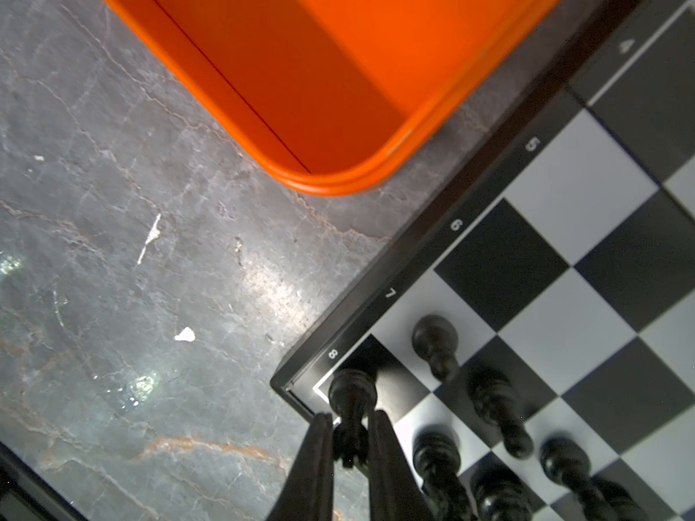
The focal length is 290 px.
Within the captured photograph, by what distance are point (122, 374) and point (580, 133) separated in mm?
213

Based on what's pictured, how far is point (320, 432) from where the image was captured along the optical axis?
0.081 metres

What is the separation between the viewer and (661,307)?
0.094 metres

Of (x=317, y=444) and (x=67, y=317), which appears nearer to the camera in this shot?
(x=317, y=444)

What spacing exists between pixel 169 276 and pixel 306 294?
0.065 metres

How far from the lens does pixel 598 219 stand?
9.2 centimetres

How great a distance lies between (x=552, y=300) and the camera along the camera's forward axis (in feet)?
0.323

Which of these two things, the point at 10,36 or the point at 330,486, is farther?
the point at 10,36

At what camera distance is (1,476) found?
170 millimetres

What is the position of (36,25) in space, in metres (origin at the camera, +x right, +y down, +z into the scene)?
(-0.127, -0.090, 0.119)

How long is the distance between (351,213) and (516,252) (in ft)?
0.197

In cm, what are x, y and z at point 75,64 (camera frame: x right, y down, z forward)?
(-11.2, -7.6, 12.0)

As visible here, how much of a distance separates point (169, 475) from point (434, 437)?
14.4cm

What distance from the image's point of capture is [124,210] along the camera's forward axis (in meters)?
0.130

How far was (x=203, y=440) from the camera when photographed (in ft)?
0.491

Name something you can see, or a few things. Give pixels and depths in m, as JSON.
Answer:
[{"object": "board", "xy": [617, 252], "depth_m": 0.093}, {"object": "orange tray", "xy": [347, 90], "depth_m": 0.104}]

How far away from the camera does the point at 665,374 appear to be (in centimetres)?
9.8

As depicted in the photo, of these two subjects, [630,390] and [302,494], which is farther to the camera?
[630,390]
